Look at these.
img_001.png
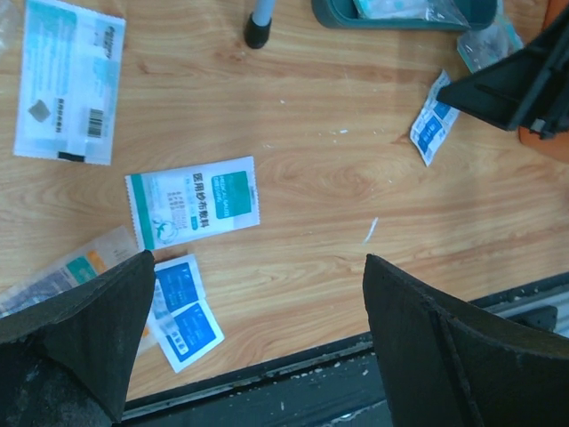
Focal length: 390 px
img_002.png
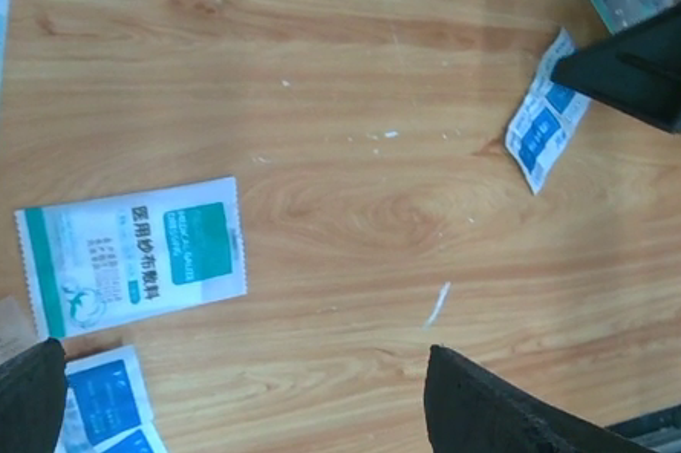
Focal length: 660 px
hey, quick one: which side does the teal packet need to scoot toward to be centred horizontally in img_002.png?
Right.
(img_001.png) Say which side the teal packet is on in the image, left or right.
Left.
